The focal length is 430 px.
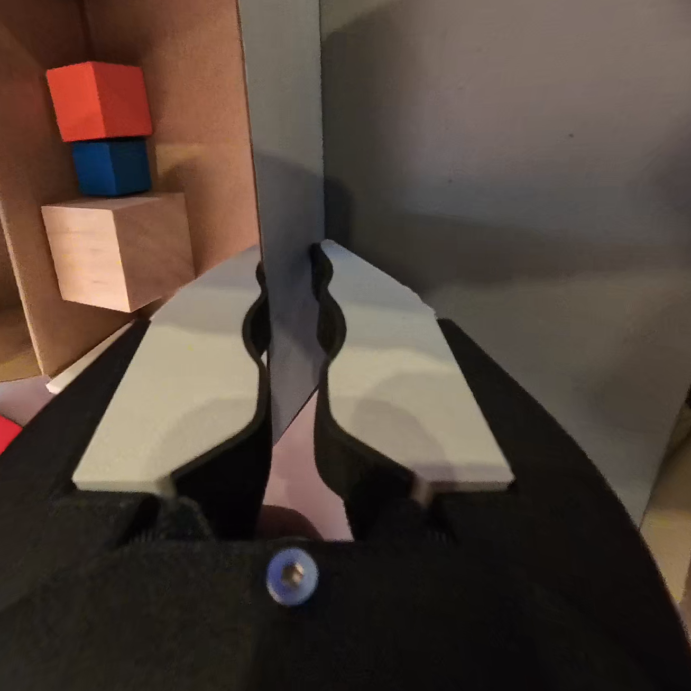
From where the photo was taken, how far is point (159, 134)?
0.501 feet

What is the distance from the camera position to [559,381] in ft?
0.480

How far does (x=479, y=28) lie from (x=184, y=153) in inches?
4.34

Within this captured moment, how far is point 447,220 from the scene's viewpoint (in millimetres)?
135

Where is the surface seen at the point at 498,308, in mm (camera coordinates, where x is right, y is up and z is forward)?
(48, 14, 142)

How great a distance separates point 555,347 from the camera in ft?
0.464

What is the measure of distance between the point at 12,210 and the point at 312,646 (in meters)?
0.166

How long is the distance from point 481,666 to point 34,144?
18.8 centimetres

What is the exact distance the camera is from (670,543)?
0.198 meters

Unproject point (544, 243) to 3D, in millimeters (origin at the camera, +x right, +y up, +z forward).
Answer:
(57, 32, 129)

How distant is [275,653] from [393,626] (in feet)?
0.042

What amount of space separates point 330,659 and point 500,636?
0.018 meters

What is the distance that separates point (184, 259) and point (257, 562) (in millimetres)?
142

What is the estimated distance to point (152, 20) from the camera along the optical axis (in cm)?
13.2

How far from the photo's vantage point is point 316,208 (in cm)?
13.5

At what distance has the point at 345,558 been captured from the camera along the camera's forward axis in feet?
0.182

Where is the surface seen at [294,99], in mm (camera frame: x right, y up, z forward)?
(-14, 69, 108)

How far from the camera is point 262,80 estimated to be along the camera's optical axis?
0.091 m
